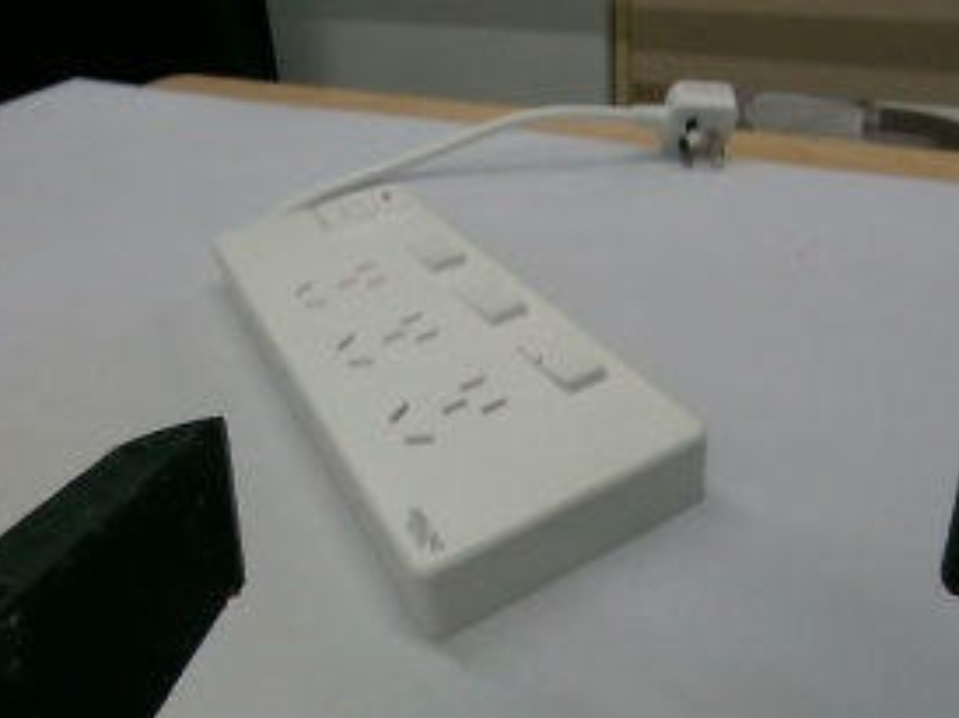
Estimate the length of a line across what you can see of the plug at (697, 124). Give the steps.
Real span ~ 3.5 cm
Endpoints: (666, 124), (733, 124)
Apparent span = 733 - 666 = 67 px
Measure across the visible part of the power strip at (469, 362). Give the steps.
Real span ~ 8.7 cm
Endpoints: (322, 446), (559, 312)
Apparent span = sqrt((559 - 322)**2 + (446 - 312)**2) = 272 px
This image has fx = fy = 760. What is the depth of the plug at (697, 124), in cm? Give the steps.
Distance from the camera = focal length * real span / apparent span = 760 * 3.5 / 67 = 39.7 cm
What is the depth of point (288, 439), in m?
0.25
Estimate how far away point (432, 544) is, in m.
0.18
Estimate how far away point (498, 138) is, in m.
0.45
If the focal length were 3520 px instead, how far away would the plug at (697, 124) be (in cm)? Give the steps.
Distance from the camera = focal length * real span / apparent span = 3520 * 3.5 / 67 = 183.9 cm
